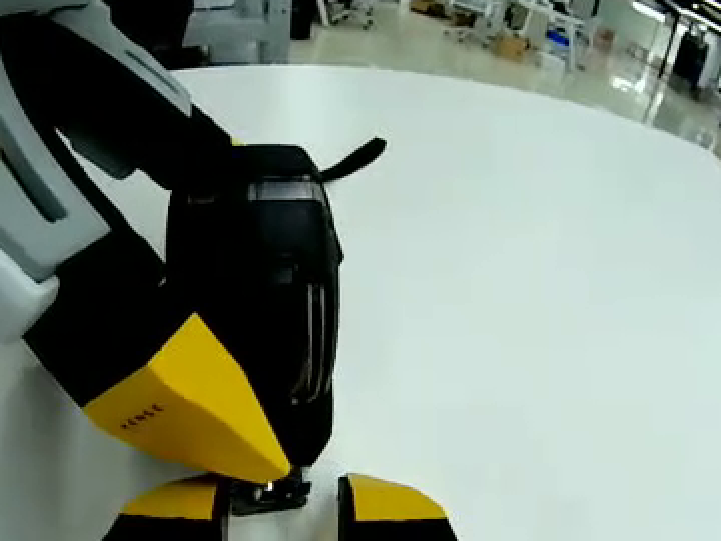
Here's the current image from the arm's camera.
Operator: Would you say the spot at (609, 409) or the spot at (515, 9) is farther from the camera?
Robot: The spot at (515, 9).
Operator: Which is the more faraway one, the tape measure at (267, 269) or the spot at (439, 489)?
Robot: The spot at (439, 489).
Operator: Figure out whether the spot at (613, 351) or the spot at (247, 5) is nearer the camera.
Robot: The spot at (613, 351).
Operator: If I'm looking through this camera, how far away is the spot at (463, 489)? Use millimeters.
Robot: Approximately 141 mm.
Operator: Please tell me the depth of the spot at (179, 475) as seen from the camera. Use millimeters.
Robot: Approximately 125 mm.
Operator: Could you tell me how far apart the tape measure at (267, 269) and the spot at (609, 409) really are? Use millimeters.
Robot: Approximately 180 mm.
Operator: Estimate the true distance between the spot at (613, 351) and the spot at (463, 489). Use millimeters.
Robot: Approximately 126 mm.
